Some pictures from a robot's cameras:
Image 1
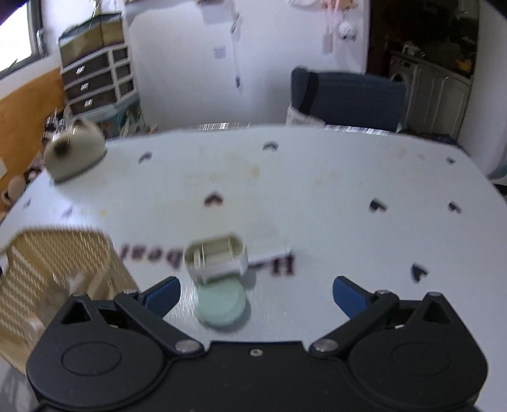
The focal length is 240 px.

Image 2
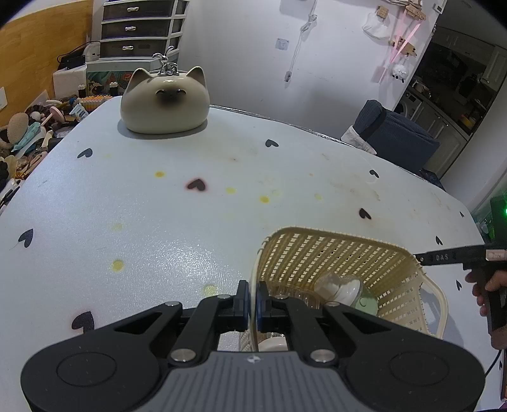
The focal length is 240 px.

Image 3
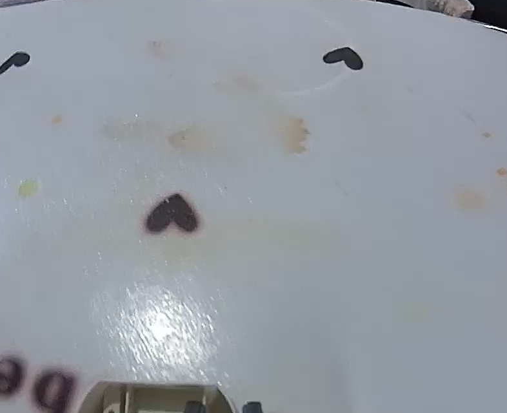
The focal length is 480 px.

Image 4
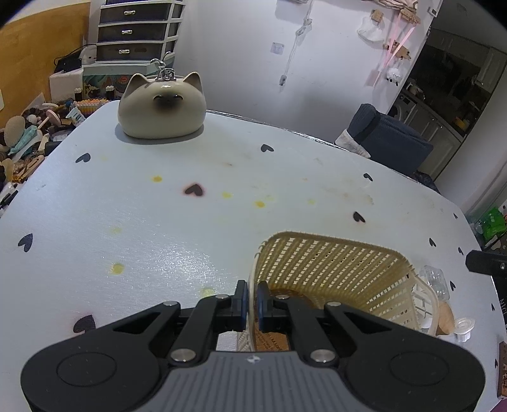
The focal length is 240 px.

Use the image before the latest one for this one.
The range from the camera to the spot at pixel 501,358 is 189 mm.
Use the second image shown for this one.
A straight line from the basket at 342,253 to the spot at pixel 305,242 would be 44 mm long.
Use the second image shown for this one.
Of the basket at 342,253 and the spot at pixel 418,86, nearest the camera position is the basket at 342,253.
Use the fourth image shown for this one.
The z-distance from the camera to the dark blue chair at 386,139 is 709 mm.
